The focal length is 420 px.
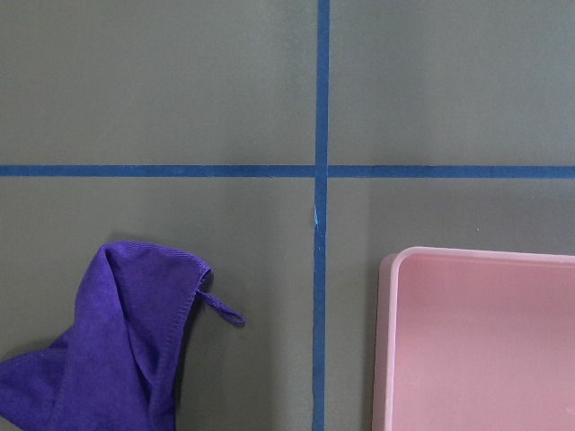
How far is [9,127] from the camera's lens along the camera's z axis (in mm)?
365

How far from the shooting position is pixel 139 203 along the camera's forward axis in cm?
35.6

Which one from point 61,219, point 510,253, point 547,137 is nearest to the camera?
point 510,253

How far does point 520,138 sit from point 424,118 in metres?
0.078

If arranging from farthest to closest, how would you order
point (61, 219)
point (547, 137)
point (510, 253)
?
point (61, 219) > point (547, 137) > point (510, 253)

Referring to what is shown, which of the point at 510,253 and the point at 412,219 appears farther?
the point at 412,219

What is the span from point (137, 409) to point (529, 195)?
0.359 m

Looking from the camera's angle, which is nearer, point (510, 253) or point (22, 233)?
point (510, 253)

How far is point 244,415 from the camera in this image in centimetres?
34.3

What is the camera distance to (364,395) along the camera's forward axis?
336 mm

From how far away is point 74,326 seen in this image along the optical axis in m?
0.331

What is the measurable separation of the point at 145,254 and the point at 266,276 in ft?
0.335

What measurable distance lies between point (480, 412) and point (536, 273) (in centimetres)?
11.8

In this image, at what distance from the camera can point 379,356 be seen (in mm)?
290

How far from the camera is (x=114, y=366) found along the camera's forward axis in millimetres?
331

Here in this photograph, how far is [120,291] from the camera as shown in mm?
347

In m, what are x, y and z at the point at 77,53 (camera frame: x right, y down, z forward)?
(-0.185, -0.141, 0.363)

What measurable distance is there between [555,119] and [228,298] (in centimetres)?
30.4

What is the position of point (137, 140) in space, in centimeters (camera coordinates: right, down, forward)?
(-13.0, -6.3, 35.7)

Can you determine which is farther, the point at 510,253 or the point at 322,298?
the point at 322,298

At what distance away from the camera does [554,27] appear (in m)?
0.337

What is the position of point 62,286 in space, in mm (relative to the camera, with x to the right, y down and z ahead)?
(-196, 63, 359)

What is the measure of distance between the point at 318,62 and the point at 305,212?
4.99 inches
